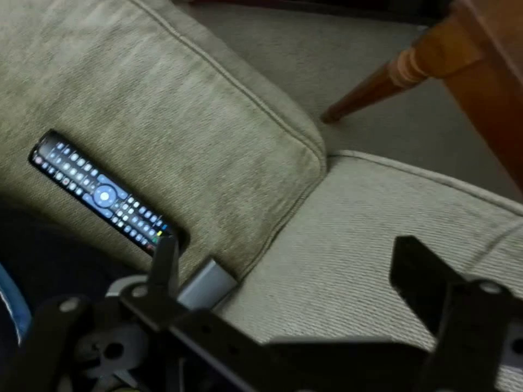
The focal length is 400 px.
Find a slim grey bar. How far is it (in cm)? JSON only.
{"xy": [209, 283], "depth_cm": 49.9}
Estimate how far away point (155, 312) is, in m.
0.105
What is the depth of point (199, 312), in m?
0.098
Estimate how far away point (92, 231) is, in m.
0.490
